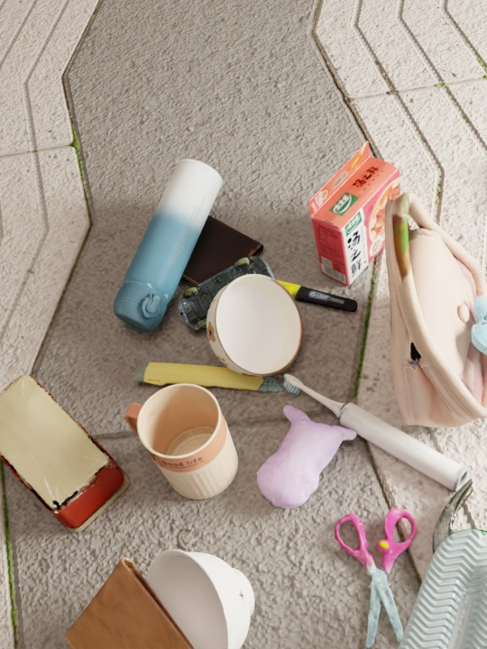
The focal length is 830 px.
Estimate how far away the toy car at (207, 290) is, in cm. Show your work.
Endpoints: (183, 319), (262, 259)
Physical size ≈ 11.9 cm
Size in pixels = √((262 - 183)² + (319 - 259)²) = 99 px
Distance from the camera = focal length · physical size / size in pixels = 830 · 11.9 / 99 = 99.8 cm
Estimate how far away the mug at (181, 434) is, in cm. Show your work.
Endpoints: (158, 390), (227, 489)
Physical size ≈ 12.3 cm
Size in pixels = √((227 - 158)² + (489 - 390)²) = 121 px
Distance from the camera = focal length · physical size / size in pixels = 830 · 12.3 / 121 = 84.4 cm
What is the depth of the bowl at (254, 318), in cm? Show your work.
Endpoints: (255, 273), (256, 376)
Physical size ≈ 11.5 cm
Size in pixels = √((256 - 255)² + (376 - 273)²) = 103 px
Distance from the camera = focal length · physical size / size in pixels = 830 · 11.5 / 103 = 92.7 cm
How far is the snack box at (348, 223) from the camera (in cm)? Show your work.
Endpoints: (399, 170), (318, 258)
Physical size ≈ 13.9 cm
Size in pixels = √((399 - 318)² + (258 - 170)²) = 120 px
Distance from the camera = focal length · physical size / size in pixels = 830 · 13.9 / 120 = 96.1 cm
